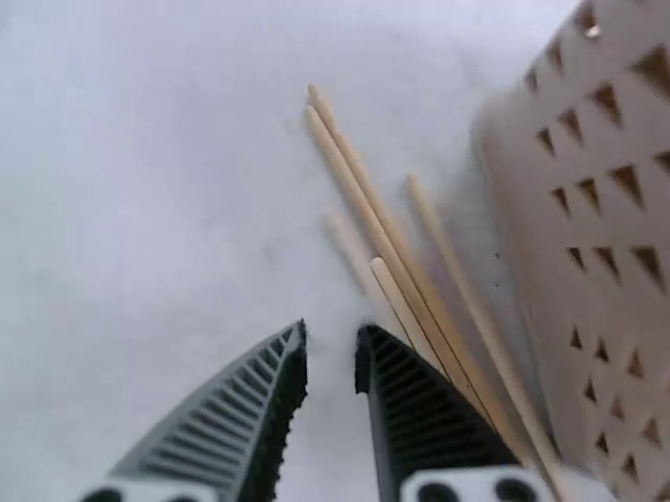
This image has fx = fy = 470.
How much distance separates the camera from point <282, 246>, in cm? 17.6 cm
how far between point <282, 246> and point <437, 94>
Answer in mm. 80 mm
